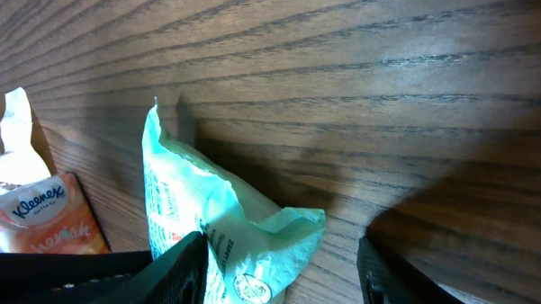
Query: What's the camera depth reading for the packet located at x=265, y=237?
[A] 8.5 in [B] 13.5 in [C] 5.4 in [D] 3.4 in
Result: D
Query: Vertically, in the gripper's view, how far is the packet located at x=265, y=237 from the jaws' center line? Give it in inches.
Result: 0.3 in up
